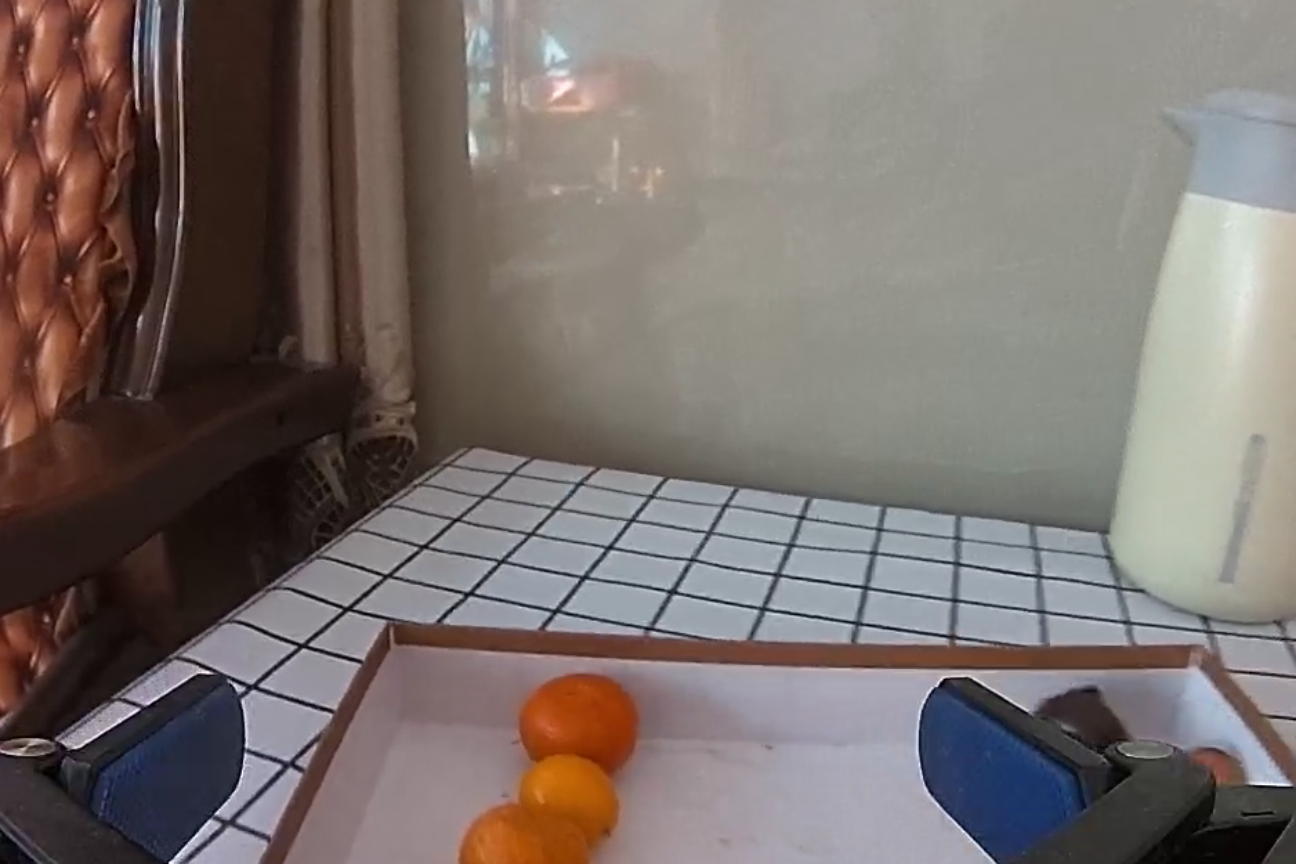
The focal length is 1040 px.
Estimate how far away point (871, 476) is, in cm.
67.0
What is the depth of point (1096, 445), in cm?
61.0
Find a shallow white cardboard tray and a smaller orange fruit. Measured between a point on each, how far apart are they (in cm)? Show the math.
Shallow white cardboard tray: pixel (774, 795), depth ~ 35.9 cm
Smaller orange fruit: pixel (574, 788), depth ~ 32.5 cm
Offset across the image ~ 7.5 cm
Depth offset = 35.9 - 32.5 = 3.4 cm
Total distance = sqrt(offset across the image**2 + depth offset**2) = sqrt(7.5**2 + 3.4**2) = 8.2 cm
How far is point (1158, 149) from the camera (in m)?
0.548
